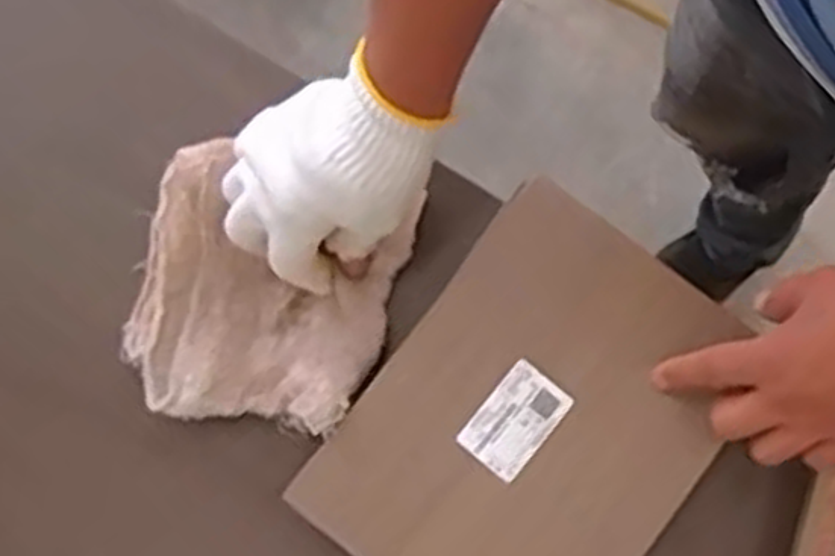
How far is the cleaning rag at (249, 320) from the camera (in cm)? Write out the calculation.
Endpoints: (228, 137), (153, 413)
Physical size ~ 17.0 cm
Size in the image = sqrt((228 - 153)**2 + (413 - 137)**2) = 286 px
Focal length ~ 1090 px
Distance from the camera = focal length * physical size / size in the image = 1090 * 17.0 / 286 = 64.8 cm
